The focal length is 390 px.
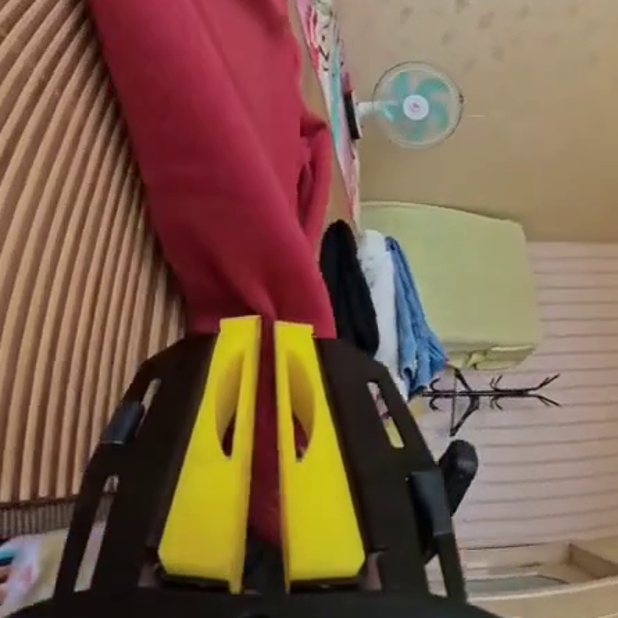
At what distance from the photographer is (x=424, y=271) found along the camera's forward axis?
2371 millimetres

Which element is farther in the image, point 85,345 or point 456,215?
point 456,215

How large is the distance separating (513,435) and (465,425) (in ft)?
1.130

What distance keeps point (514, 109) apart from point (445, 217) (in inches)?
35.48

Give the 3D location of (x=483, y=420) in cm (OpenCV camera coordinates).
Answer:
(118.8, 72.7, 244.9)

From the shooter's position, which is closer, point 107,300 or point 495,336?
point 107,300

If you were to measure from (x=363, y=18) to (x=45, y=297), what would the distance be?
169.9 cm

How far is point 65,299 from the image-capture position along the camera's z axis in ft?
0.399

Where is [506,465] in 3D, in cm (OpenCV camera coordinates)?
(134.8, 102.8, 234.9)

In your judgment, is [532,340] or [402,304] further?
[532,340]

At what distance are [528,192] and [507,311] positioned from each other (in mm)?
758

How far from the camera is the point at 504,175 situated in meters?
2.120

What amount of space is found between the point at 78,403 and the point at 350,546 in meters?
0.110

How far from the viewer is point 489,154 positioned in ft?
6.501

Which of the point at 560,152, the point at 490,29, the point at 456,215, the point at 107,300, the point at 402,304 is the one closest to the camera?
the point at 107,300

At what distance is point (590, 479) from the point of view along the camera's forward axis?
2.202m

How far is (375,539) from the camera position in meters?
0.064

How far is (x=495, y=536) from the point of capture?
2235mm

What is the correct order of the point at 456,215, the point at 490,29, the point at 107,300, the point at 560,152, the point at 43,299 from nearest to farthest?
the point at 43,299, the point at 107,300, the point at 490,29, the point at 560,152, the point at 456,215

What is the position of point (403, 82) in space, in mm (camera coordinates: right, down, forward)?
(387, -893, 1401)

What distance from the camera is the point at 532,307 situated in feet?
7.520

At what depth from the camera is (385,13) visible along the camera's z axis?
1.295 m

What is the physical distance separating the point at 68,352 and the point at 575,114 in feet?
7.478
